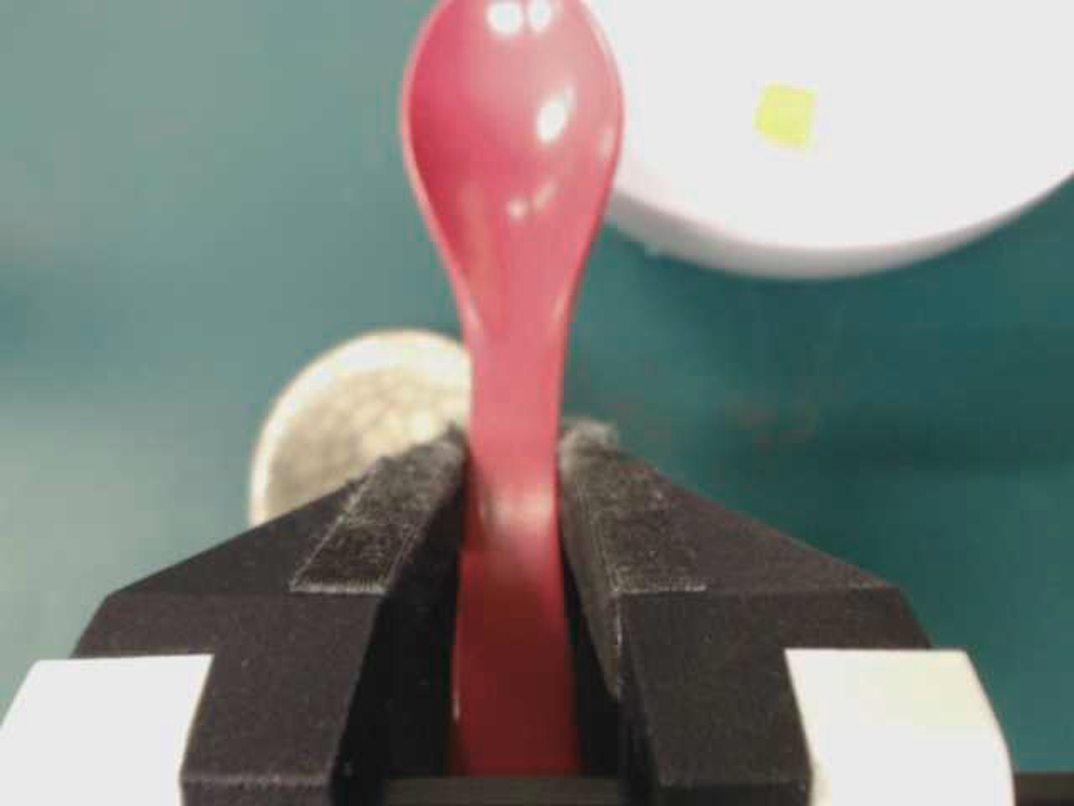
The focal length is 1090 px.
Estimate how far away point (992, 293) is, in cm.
27.4
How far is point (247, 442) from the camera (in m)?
0.270
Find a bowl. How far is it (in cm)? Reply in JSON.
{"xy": [907, 187], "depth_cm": 27.0}
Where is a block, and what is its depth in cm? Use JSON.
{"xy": [784, 115], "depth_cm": 27.5}
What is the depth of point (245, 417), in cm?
27.3
